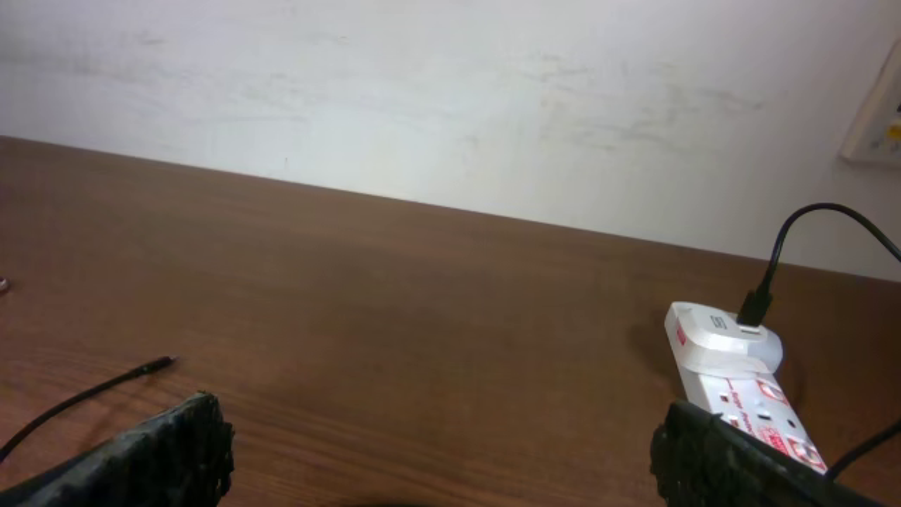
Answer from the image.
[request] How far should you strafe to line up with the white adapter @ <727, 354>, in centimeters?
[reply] 20.0 cm right
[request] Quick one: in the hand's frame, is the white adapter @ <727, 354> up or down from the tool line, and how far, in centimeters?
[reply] 13.1 cm down
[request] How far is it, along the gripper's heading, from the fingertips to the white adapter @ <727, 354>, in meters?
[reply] 0.196 m
